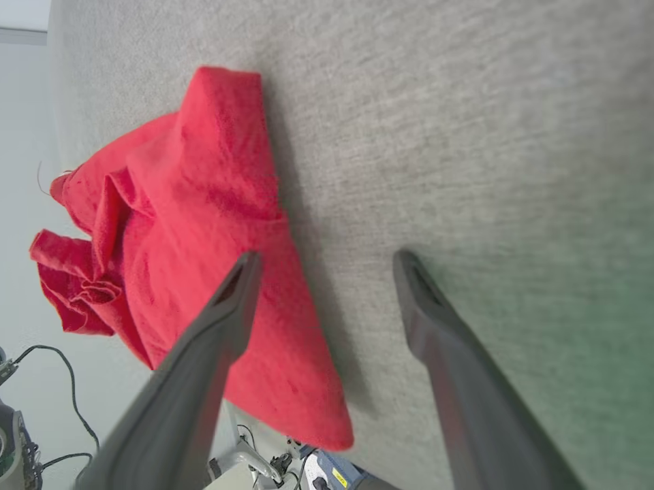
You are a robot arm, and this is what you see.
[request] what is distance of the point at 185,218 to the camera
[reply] 4.8 in.
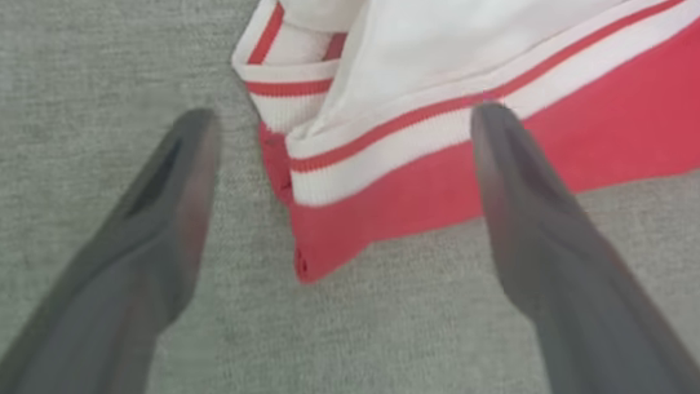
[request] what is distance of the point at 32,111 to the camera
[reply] 6.2 in.
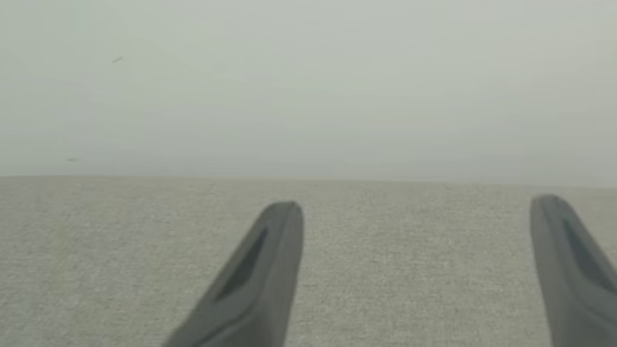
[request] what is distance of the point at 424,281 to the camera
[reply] 13.2 in.
